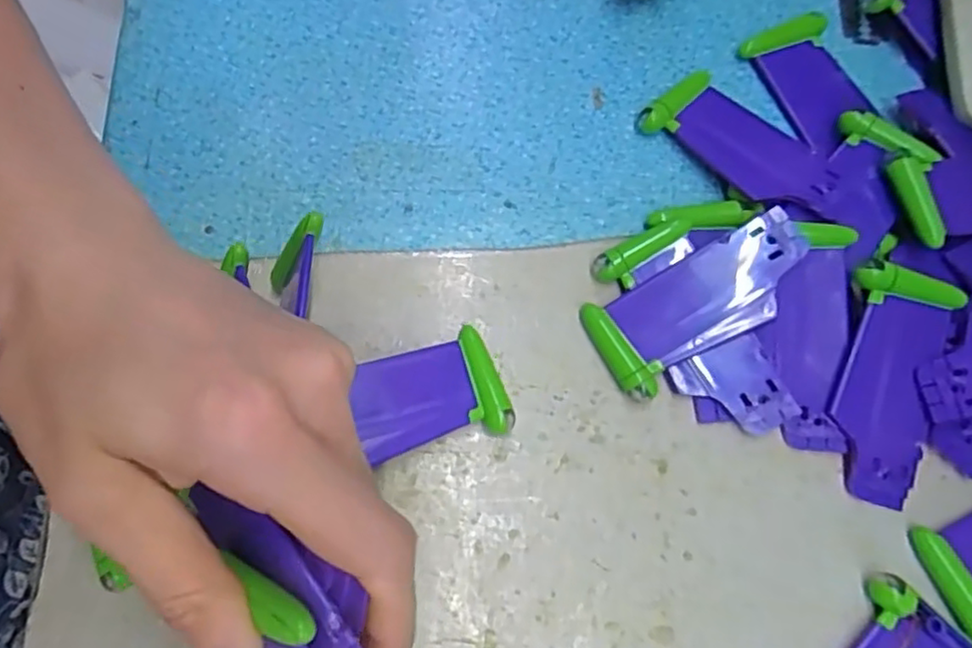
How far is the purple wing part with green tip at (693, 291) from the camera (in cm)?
26.8
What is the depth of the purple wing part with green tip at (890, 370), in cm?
25.9
